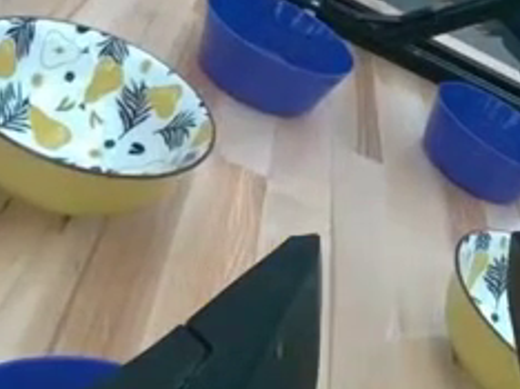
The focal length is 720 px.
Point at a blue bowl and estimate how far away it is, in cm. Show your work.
Pixel: (254, 52)
Edge pixels: (205, 21), (334, 86)
Size in pixels = sqrt((334 - 205)**2 + (86 - 21)**2) = 144 px
Real size ~ 10.0 cm
Distance = focal length * real size / size in pixels = 720 * 10.0 / 144 = 50.0 cm
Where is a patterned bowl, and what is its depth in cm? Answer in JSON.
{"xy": [81, 118], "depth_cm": 37.4}
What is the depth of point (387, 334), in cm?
38.5
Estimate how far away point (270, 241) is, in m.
0.402
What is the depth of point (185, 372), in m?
0.064
